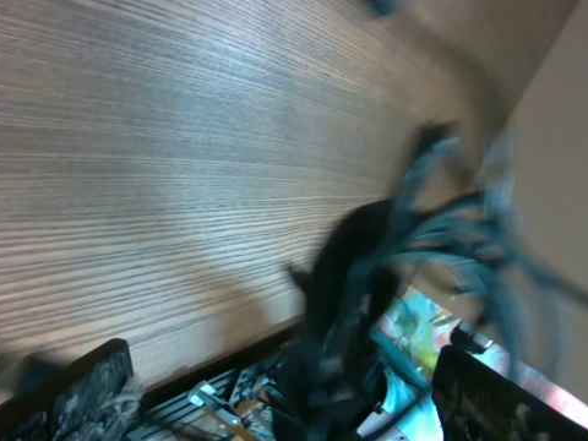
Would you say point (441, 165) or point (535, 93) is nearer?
point (441, 165)

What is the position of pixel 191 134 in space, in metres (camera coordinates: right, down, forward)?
(-0.072, -0.060, 0.277)

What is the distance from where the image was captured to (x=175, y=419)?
0.43 meters

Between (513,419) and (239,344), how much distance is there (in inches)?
18.58

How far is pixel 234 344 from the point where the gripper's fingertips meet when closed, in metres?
0.42

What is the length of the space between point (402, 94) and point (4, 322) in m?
0.43

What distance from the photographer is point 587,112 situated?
748 millimetres

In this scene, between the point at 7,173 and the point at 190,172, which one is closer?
the point at 7,173

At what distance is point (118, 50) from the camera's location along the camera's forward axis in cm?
21.2

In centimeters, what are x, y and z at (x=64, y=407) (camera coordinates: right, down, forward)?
(-3.9, 3.2, 6.6)

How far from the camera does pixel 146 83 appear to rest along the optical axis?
0.23m

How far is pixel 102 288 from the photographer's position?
29.3 centimetres

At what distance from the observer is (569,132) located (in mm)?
768

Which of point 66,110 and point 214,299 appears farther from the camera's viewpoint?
point 214,299

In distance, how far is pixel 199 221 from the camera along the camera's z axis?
1.081 feet

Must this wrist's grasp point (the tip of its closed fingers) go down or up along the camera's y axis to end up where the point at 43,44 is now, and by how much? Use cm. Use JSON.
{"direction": "up", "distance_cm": 11.8}

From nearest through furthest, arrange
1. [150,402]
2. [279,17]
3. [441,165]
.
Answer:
[279,17] → [150,402] → [441,165]

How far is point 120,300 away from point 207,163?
13.0cm

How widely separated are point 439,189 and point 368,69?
0.43 metres

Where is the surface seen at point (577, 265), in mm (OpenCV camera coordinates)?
(562, 89, 786)

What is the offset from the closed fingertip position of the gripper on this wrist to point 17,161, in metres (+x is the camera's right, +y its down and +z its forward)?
(-0.143, -0.065, 0.110)

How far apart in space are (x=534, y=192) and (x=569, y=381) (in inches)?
15.61

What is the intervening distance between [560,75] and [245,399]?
81.2cm

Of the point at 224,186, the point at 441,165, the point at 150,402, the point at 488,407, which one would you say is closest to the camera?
the point at 488,407

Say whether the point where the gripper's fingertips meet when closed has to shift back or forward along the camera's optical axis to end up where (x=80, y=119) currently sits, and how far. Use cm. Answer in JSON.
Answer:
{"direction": "forward", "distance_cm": 12.2}

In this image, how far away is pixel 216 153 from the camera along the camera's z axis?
0.996 ft

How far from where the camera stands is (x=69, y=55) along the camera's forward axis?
197mm
